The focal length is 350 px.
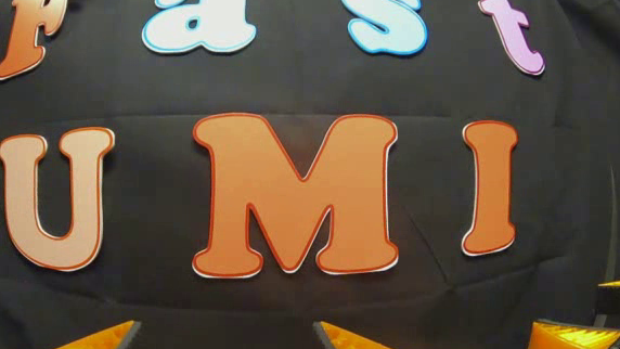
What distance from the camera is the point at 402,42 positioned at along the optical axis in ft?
1.74

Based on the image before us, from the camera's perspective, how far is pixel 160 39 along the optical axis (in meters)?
0.46

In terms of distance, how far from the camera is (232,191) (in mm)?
454

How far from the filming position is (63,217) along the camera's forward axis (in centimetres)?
42.0

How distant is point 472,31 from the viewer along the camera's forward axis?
57.4 centimetres

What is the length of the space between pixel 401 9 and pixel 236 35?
0.980 ft

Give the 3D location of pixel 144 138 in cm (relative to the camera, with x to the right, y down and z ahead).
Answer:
(-23.3, -6.0, 45.0)

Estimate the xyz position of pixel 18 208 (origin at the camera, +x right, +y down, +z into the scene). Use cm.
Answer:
(-44.9, 6.5, 40.0)

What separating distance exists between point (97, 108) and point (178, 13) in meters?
0.22

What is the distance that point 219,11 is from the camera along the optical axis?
19.00 inches

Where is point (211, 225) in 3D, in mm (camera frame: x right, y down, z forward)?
(-131, 80, 450)

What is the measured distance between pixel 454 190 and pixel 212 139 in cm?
38.5

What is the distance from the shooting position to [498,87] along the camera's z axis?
572 millimetres

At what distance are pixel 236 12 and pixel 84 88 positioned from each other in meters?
0.28

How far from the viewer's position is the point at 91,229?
42.3cm

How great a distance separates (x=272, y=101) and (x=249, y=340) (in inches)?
16.01

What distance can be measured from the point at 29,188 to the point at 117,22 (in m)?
0.34

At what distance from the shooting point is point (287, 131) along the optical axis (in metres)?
0.48
